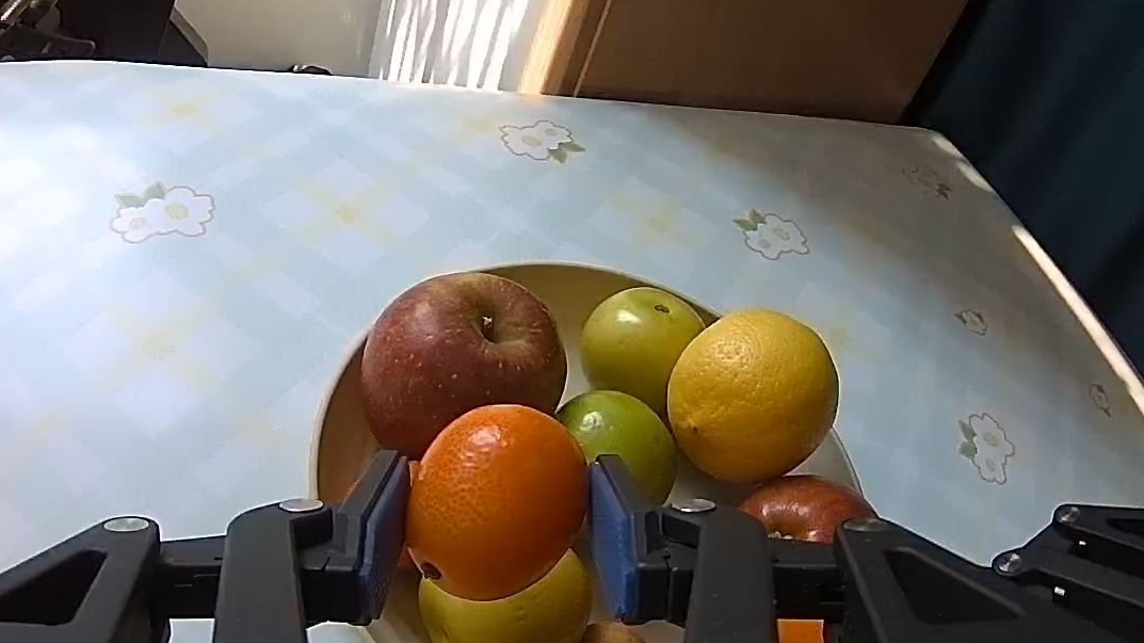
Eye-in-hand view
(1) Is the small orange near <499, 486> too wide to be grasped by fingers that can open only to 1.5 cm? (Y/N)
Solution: Y
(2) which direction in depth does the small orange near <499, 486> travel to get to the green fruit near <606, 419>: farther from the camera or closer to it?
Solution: farther
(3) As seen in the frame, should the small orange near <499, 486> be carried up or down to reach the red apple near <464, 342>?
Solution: up
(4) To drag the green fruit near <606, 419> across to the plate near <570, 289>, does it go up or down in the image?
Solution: up
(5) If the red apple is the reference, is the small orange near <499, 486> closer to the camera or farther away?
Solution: closer
